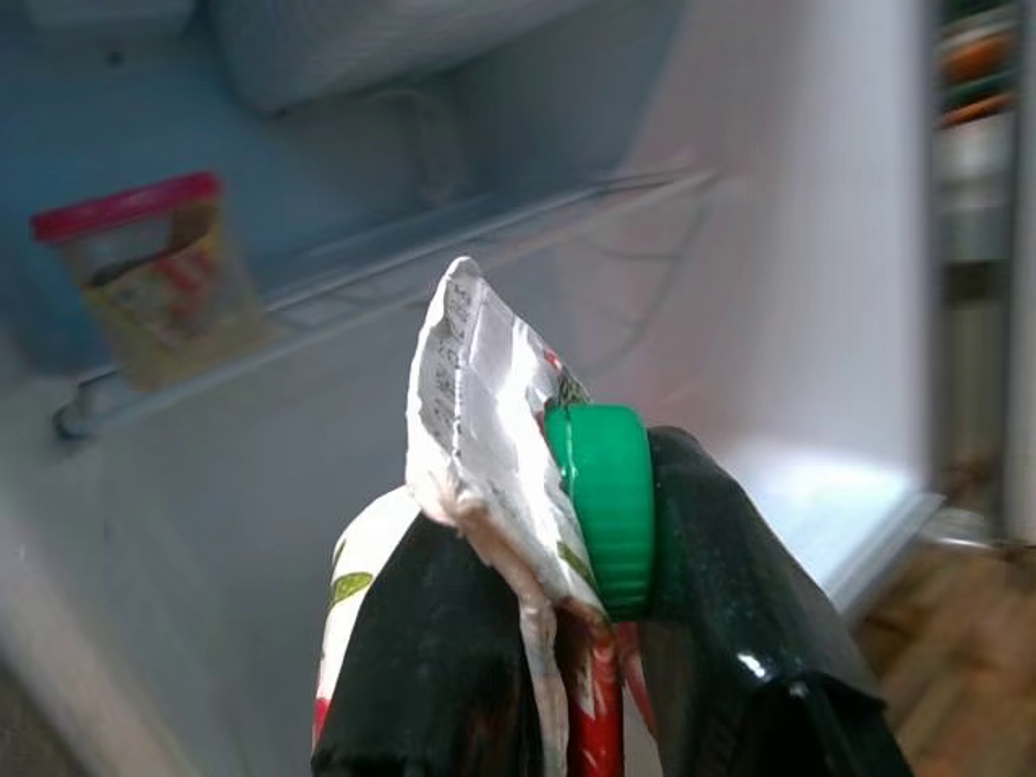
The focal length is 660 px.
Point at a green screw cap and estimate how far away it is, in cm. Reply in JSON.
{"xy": [599, 441], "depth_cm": 7.7}
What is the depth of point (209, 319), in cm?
26.3
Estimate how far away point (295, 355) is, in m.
0.278
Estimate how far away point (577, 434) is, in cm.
7.8
